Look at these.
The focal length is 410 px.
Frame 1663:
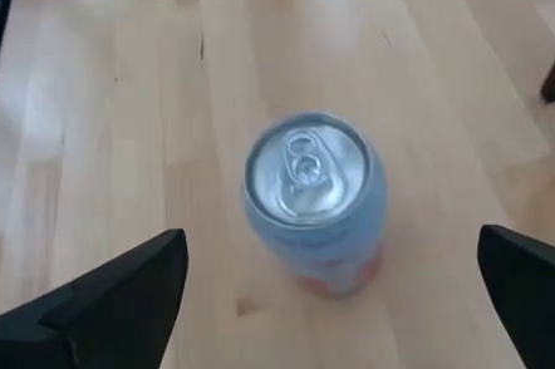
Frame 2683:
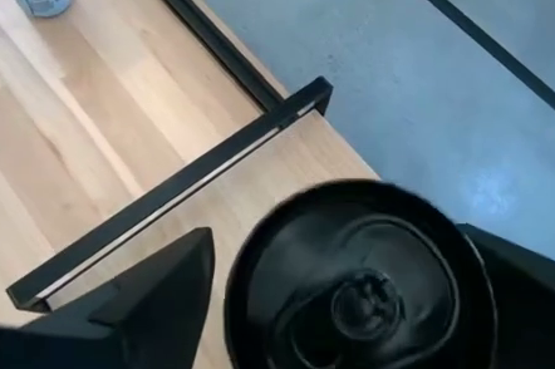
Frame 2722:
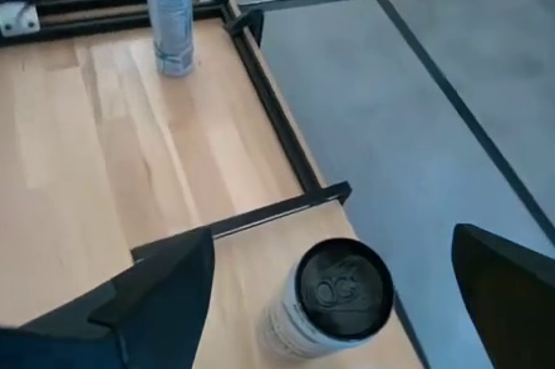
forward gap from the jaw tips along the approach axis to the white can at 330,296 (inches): 3.2
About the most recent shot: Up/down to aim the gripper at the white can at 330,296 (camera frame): down
